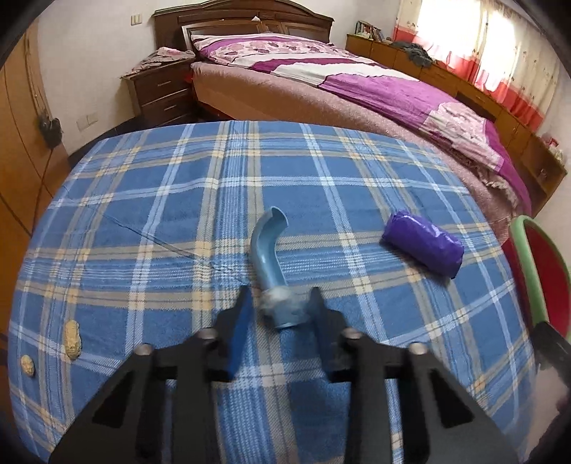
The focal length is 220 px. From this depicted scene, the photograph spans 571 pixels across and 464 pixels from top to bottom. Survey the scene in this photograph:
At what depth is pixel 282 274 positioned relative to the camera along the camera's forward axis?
0.439 feet

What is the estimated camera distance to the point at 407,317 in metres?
0.126

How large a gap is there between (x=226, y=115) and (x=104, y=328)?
1.282 metres

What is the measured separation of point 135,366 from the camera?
0.175 feet

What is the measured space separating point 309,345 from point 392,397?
0.065 meters

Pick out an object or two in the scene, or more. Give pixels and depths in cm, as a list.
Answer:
- bench [143, 221]: 15.3 cm

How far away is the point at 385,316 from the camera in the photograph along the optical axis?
126mm

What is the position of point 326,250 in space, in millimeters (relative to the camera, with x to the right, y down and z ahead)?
(31, 10, 153)

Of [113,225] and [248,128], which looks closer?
[113,225]

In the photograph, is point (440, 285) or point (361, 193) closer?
point (440, 285)

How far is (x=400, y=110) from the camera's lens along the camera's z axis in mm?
568

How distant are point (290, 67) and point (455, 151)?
79.9 centimetres

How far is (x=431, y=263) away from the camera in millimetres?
143

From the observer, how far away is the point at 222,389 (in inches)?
3.68

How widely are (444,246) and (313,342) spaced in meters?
0.122

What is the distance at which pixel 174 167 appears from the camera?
0.641ft

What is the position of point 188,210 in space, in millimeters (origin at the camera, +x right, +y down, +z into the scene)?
(-76, -21, 164)

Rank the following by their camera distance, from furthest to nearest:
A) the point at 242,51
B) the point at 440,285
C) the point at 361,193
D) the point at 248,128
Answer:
1. the point at 242,51
2. the point at 248,128
3. the point at 361,193
4. the point at 440,285
